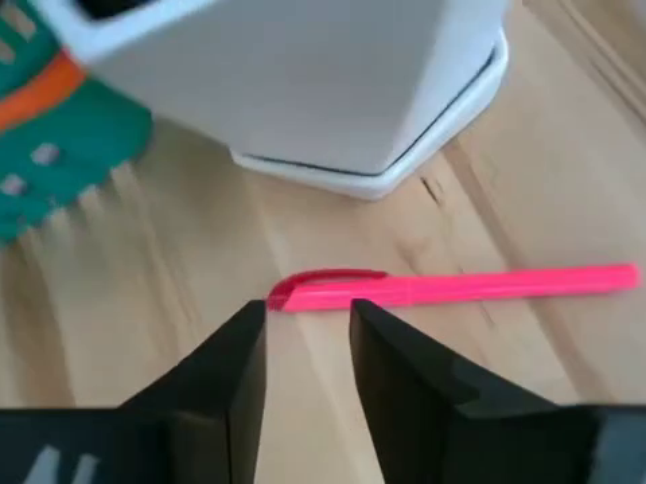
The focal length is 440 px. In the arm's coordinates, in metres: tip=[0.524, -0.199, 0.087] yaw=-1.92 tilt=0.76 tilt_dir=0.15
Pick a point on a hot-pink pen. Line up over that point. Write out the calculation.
Hot-pink pen: at (300, 293)
Where the gripper would land: (379, 338)
Offset right in the image ≈ -0.030 m
Offset up in the image ≈ 0.020 m
Image right, in the arm's axes = (cos(yaw), sin(yaw)) = (cos(-1.92), sin(-1.92)) = (-0.342, -0.940)
Image up, in the arm's axes = (-sin(yaw), cos(yaw)) = (0.940, -0.342)
Move = offset right × image right + offset up × image up = -0.030 × (-0.342, -0.940) + 0.020 × (0.940, -0.342) = (0.029, 0.021) m
New position = tip + move = (0.524, -0.199) + (0.029, 0.021) = (0.553, -0.178) m
Distance to move = √(0.029² + 0.021²) = 0.036 m
Already lined up (within 0.02 m)? 0.036 ≥ 0.02, so no
